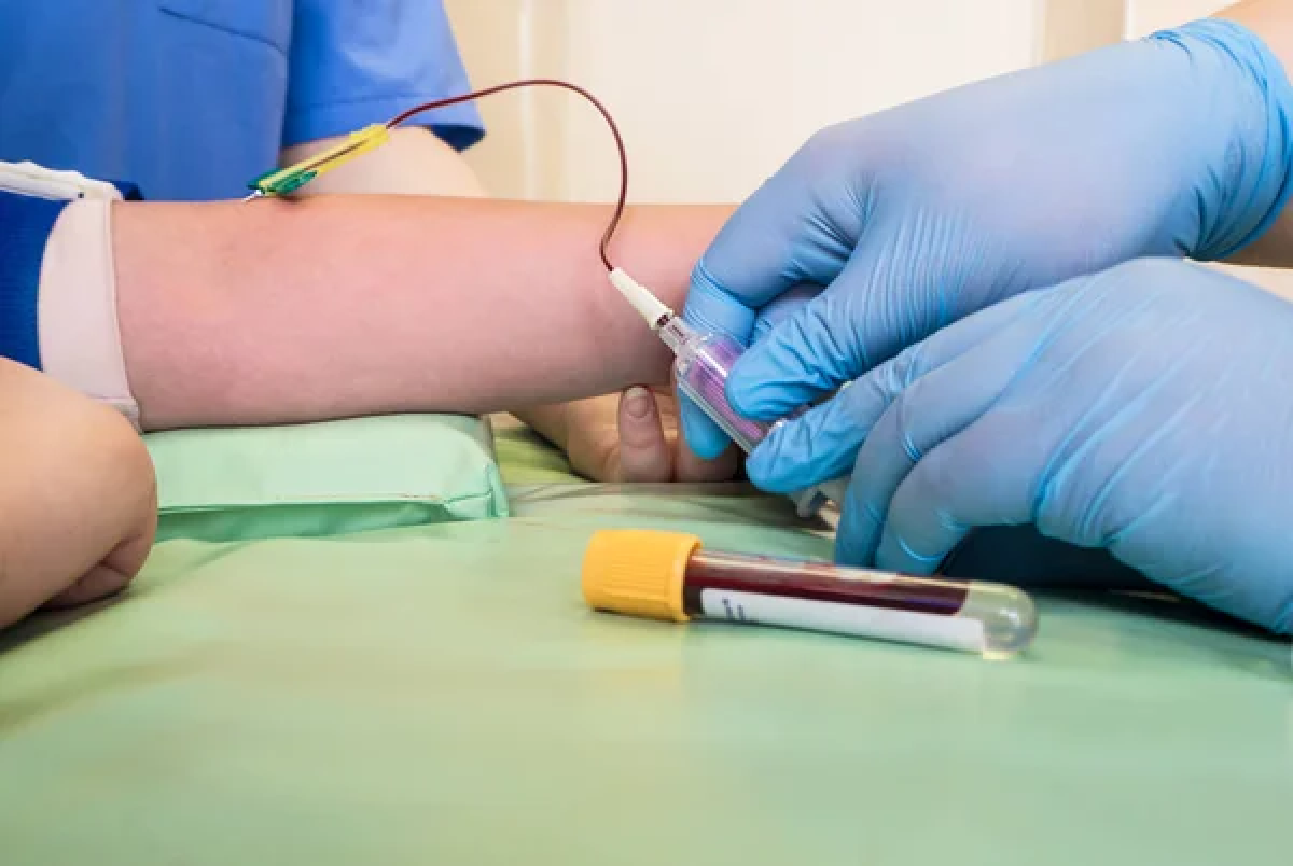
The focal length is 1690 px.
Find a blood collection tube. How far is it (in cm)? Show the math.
Location: (800, 595)
Edge pixels: (585, 565), (1033, 625)
Size in the image = sqrt((1033 - 585)**2 + (625 - 565)**2) = 452 px
Actual size ~ 10.4 cm
Depth = focal length * actual size / size in the image = 1690 * 10.4 / 452 = 38.9 cm
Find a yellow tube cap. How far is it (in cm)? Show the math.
Location: (638, 571)
Edge pixels: (585, 571), (686, 571)
Size in the image = 686 - 585 = 101 px
Actual size ~ 2.4 cm
Depth = focal length * actual size / size in the image = 1690 * 2.4 / 101 = 40.2 cm
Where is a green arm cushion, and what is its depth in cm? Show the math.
Location: (324, 477)
Edge pixels: (160, 485), (496, 468)
Size in the image = sqrt((496 - 160)**2 + (485 - 468)**2) = 336 px
Actual size ~ 10.0 cm
Depth = focal length * actual size / size in the image = 1690 * 10.0 / 336 = 50.3 cm
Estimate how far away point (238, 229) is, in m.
0.54
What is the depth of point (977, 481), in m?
0.41
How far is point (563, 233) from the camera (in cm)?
54.2
